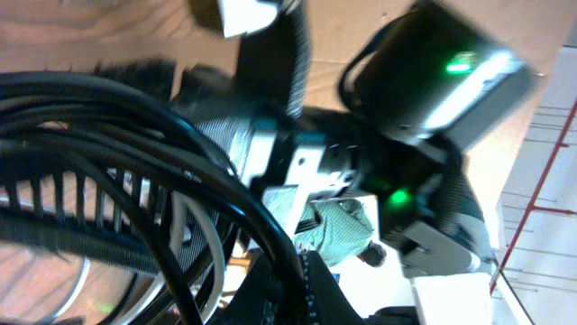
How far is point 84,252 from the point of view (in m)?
0.090

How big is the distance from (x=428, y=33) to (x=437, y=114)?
0.036 metres

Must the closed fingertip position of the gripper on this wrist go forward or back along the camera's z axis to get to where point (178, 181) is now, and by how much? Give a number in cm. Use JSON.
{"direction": "back", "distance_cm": 1.7}

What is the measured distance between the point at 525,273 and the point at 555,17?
359.3cm

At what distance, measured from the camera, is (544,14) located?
0.662 m

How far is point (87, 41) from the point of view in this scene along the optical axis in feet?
1.043

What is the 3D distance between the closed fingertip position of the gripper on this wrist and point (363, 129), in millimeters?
95

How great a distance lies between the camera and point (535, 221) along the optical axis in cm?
297.5

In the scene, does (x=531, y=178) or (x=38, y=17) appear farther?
(x=531, y=178)

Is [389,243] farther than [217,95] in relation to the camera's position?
Yes

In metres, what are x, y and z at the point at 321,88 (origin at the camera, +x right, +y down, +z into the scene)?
(0.086, -0.207, 0.823)

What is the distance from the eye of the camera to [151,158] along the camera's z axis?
0.076 meters

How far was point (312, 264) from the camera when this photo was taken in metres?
0.080

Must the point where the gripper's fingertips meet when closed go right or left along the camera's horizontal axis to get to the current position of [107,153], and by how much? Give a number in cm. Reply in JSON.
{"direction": "left", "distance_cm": 4.4}

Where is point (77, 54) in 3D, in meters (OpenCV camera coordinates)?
(-0.226, -0.115, 0.308)

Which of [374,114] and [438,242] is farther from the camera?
[438,242]

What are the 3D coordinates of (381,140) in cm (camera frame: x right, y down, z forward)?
(5.3, -1.3, 17.2)

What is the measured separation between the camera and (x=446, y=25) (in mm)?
117

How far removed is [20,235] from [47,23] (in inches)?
11.34

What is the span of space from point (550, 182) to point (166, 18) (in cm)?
361.6

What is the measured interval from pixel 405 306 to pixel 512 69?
32.3cm

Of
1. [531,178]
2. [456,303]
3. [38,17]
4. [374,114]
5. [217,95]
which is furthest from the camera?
[531,178]

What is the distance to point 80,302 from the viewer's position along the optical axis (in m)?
0.350

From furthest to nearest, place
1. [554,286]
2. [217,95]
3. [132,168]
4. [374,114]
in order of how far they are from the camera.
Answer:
[554,286]
[374,114]
[217,95]
[132,168]

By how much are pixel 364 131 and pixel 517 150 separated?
0.862 metres

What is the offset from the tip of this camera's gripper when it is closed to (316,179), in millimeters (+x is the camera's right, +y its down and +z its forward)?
(14, -26, 49)

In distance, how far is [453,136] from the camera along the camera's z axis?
0.496ft
